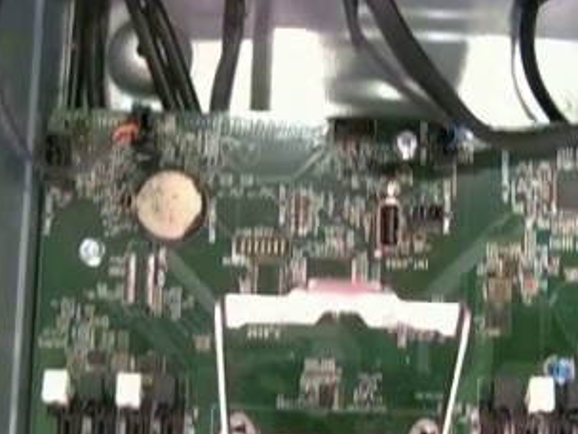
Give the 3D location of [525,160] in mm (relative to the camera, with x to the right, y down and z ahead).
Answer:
(73, -17, 232)

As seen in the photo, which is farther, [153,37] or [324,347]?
[153,37]

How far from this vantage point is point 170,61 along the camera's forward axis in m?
0.250

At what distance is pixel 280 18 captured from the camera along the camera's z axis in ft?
0.843

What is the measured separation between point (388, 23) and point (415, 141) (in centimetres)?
6.0

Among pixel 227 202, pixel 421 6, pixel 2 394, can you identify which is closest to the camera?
pixel 2 394

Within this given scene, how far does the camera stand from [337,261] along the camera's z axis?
0.749ft

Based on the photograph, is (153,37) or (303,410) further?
(153,37)

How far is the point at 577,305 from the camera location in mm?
224

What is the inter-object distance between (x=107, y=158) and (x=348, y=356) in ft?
0.313

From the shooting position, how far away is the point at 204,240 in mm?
230

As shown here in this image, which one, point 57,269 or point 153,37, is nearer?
point 57,269

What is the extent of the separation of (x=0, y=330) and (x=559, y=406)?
0.523ft

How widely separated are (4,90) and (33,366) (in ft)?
0.264

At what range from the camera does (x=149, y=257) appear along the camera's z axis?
0.753 ft

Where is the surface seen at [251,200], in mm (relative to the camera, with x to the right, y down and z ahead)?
(-11, -5, 232)

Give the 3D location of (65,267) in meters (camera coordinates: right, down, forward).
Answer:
(-0.068, 0.015, 0.230)

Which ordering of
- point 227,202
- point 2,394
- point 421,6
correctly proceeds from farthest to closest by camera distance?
point 421,6
point 227,202
point 2,394

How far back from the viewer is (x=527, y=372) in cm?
22.1

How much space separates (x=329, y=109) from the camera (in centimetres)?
25.1

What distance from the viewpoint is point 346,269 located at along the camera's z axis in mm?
228

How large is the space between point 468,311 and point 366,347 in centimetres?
3.3

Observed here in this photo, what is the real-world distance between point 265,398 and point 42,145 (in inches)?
4.05
